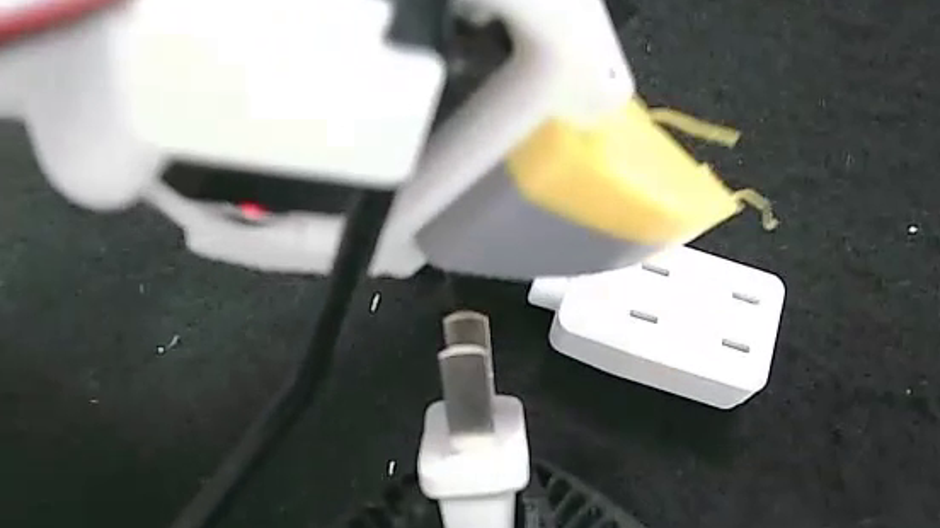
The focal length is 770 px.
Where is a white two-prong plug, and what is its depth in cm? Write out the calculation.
Position in the image: (469, 452)
Opposite edges: (419, 482), (528, 482)
Span in pixels = 528 - 419 = 109 px
True span ~ 1.6 cm
Depth = focal length * true span / span in pixels = 770 * 1.6 / 109 = 11.3 cm
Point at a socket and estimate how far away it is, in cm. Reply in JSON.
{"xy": [664, 324], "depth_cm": 16.9}
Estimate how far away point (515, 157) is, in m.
0.083
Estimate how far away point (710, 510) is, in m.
0.180
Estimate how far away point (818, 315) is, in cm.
19.6
